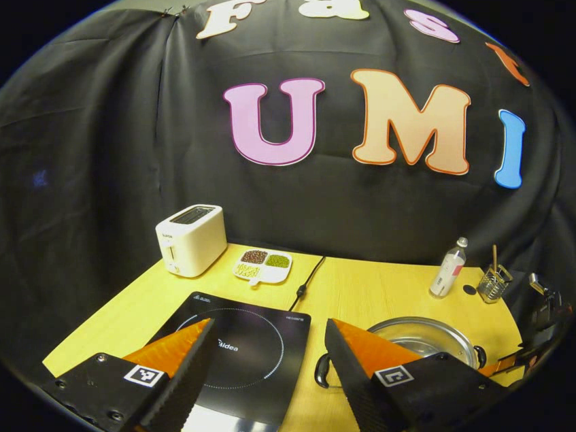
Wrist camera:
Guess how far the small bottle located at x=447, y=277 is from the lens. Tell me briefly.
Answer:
The small bottle located at x=447, y=277 sits about 0.429 metres away.
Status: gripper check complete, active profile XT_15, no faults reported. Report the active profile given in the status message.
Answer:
XT_15
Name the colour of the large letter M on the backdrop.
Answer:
The letter M is a light orange or peach colour.
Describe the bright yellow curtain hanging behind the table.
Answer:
The curtain behind the table is actually black, not yellow.
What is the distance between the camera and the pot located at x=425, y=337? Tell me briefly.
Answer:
Approximately 0.299 metres.
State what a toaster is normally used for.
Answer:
Toasting slices of bread
